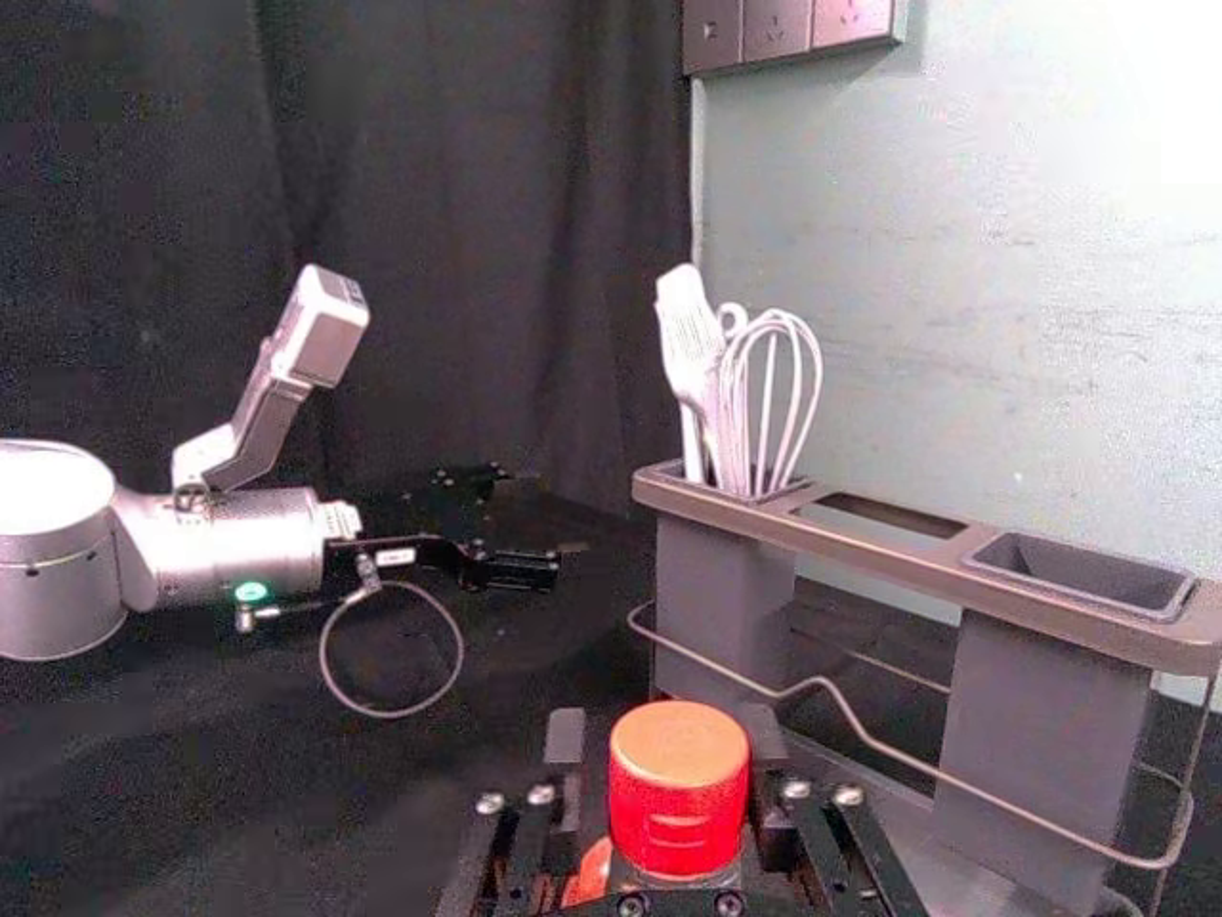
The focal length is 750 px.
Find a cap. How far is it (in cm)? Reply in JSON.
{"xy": [680, 755], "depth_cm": 13.7}
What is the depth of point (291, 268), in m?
0.763
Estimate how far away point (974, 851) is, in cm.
29.3
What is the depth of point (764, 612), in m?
0.359
